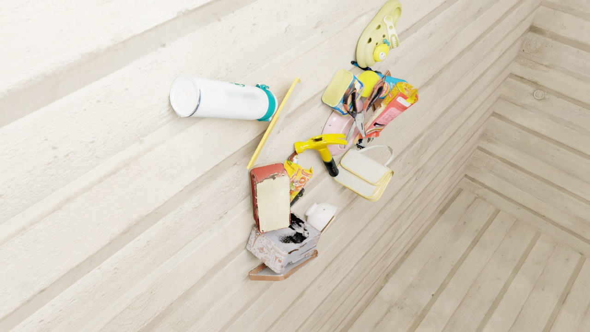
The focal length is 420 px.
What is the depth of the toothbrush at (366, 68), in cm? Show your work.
Edges: (351, 61), (381, 74)
Real size across the line of sight ~ 9.0 cm
Apparent size = sqrt((381 - 351)**2 + (74 - 61)**2) = 33 px
Depth = focal length * real size / apparent size = 420 * 9.0 / 33 = 114.5 cm
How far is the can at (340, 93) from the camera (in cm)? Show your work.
Edges: (356, 77), (335, 111)
Real size across the line of sight ~ 10.4 cm
Apparent size = sqrt((356 - 335)**2 + (111 - 77)**2) = 40 px
Depth = focal length * real size / apparent size = 420 * 10.4 / 40 = 109.2 cm
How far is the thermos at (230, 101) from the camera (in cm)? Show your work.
Edges: (169, 95), (277, 101)
Real size across the line of sight ~ 19.2 cm
Apparent size = sqrt((277 - 169)**2 + (101 - 95)**2) = 108 px
Depth = focal length * real size / apparent size = 420 * 19.2 / 108 = 74.7 cm
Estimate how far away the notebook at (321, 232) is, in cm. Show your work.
Edges: (332, 215), (313, 256)
Real size across the line of sight ~ 14.5 cm
Apparent size = sqrt((332 - 313)**2 + (256 - 215)**2) = 45 px
Depth = focal length * real size / apparent size = 420 * 14.5 / 45 = 135.3 cm
